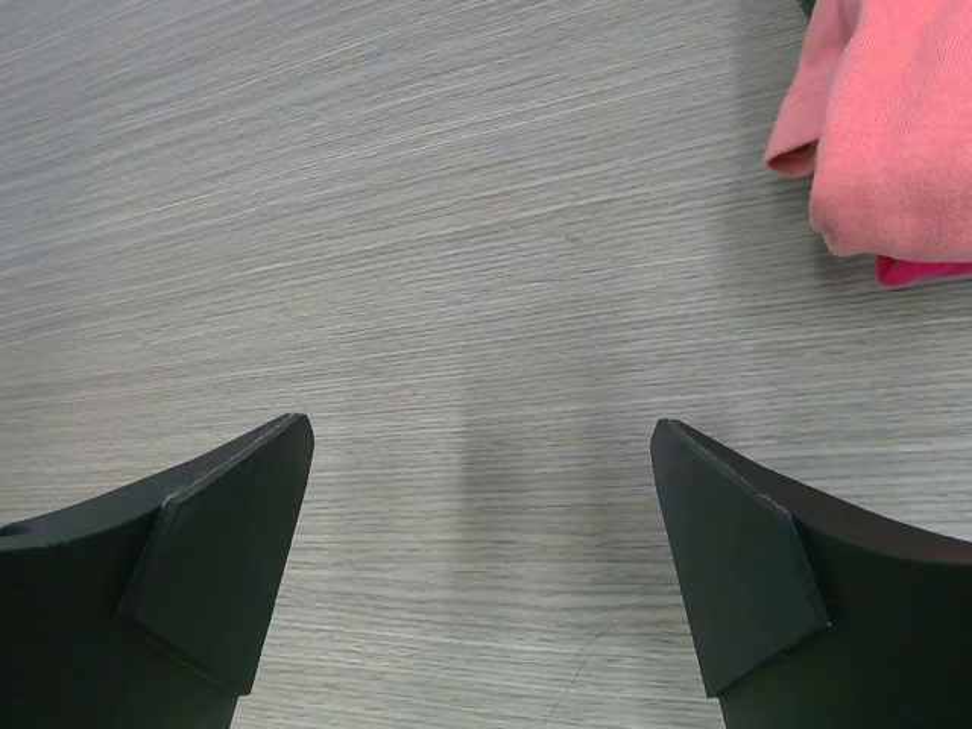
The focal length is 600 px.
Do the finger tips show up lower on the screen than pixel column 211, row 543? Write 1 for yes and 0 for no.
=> 0.
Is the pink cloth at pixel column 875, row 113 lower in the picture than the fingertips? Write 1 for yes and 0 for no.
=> 0.
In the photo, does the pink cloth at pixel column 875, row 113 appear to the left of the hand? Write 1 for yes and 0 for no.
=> 0
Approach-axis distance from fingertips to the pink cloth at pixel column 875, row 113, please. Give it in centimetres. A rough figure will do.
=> 4 centimetres along the approach axis.
